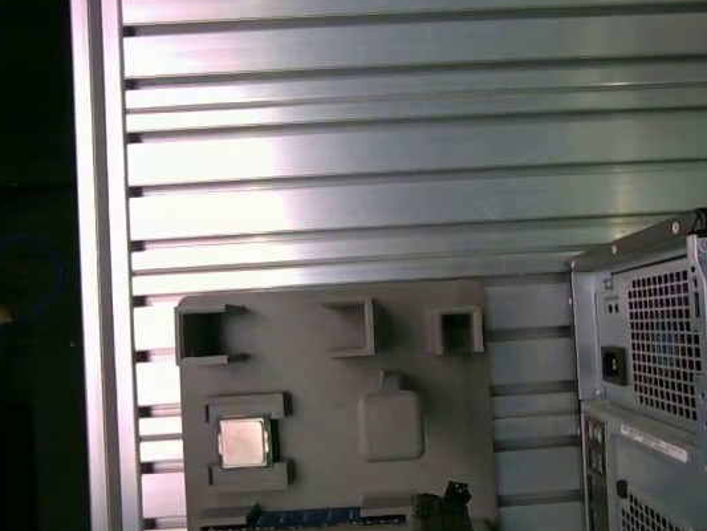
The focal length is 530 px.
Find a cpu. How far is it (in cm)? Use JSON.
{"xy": [243, 444], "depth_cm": 35.8}
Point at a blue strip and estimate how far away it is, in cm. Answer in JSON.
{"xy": [324, 518], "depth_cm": 35.6}
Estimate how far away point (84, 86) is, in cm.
38.2
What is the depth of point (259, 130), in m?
0.39
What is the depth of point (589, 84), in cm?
39.1
